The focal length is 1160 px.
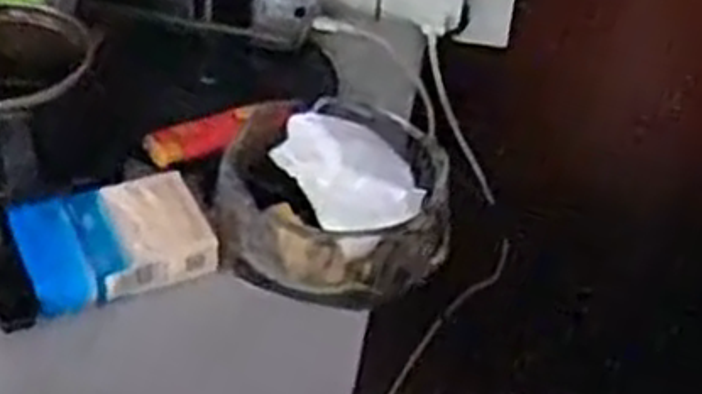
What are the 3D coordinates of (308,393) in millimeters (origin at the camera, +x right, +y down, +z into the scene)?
(-20, 90, 536)

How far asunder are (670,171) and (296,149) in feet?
1.135

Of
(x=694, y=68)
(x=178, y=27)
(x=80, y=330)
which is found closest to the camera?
(x=80, y=330)

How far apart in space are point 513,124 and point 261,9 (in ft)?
0.638

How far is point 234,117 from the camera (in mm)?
617

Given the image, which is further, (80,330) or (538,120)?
(538,120)

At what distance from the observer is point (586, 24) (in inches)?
29.77

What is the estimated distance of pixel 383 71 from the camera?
0.712 metres

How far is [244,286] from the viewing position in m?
0.551

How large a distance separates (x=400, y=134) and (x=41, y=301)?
0.201 metres

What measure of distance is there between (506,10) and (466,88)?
0.075 meters

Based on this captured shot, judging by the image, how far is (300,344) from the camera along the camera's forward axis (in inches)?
21.41

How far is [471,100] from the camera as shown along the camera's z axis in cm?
81.3

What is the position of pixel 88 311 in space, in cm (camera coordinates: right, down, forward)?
(-12.1, 5.3, 53.0)

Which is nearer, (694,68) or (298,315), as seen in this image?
(298,315)

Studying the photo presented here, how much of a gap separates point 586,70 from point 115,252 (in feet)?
1.239

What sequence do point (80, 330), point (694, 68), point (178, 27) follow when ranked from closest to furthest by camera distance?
point (80, 330) → point (178, 27) → point (694, 68)

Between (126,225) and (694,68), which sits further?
(694,68)

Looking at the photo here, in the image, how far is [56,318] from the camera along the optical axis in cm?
52.6

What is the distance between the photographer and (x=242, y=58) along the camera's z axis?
696mm

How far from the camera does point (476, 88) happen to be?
2.644 ft

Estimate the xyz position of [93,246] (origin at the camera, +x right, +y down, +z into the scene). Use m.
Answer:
(-0.122, 0.023, 0.543)
